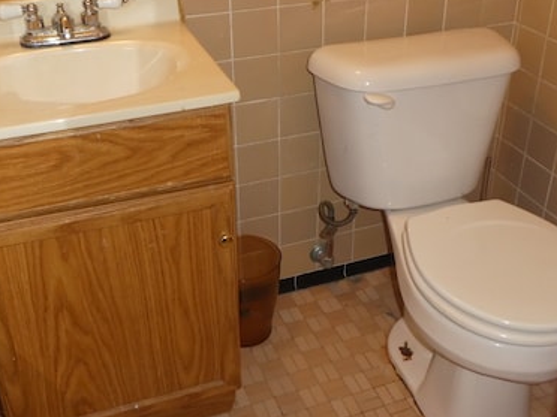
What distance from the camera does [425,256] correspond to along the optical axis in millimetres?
1447

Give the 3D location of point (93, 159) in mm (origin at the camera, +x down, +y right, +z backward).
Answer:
(-84, -314, -1188)

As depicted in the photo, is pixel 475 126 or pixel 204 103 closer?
pixel 204 103

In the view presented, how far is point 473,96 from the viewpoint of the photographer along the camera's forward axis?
1586 millimetres

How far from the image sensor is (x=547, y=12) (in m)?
1.72

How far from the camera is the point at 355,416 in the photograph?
1.67 meters

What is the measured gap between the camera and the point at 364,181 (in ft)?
5.46

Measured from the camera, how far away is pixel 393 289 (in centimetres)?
206

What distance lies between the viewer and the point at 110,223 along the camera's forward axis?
1.27 m

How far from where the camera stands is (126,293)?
1.36 meters

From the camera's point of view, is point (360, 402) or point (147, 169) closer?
point (147, 169)

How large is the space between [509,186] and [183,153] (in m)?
1.13

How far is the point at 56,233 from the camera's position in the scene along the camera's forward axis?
1.24 meters

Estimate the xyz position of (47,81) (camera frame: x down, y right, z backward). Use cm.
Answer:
(-26, -47, -141)

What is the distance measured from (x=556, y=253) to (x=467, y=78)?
1.39 feet

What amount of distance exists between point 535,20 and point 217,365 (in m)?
1.16

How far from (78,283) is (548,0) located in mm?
1290

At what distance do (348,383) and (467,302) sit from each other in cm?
54

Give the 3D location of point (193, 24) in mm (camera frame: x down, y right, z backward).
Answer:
(-411, -188, -1544)

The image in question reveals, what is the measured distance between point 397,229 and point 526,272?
1.17ft
